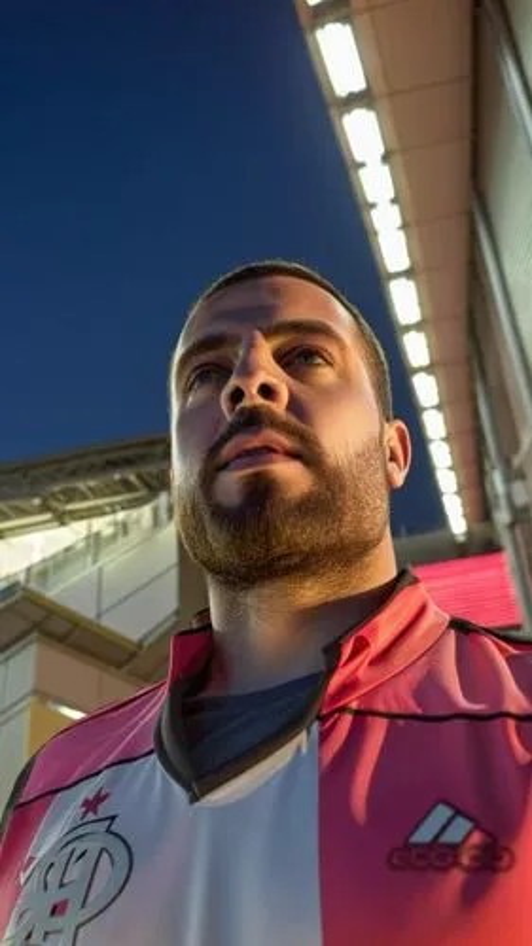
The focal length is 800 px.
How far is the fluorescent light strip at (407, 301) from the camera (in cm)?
587.9
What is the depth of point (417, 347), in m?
6.35
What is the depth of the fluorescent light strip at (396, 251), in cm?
544.9
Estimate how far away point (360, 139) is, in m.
4.64
